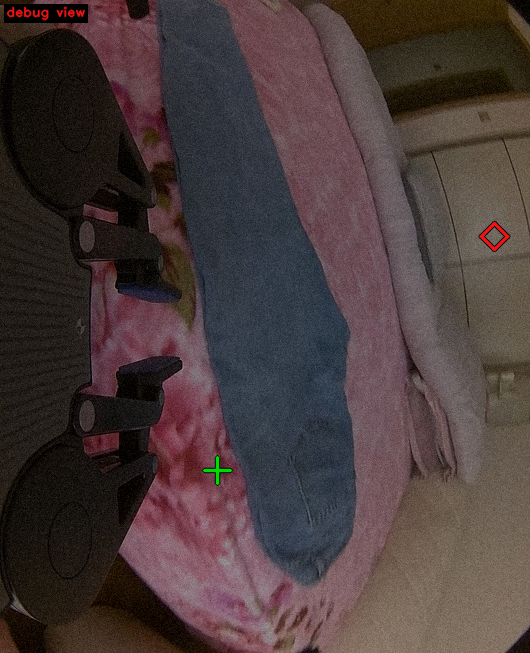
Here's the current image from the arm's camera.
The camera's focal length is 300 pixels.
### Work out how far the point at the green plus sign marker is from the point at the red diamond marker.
2307 millimeters

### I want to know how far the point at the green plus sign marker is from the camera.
270 millimeters

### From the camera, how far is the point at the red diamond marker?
1554 millimeters

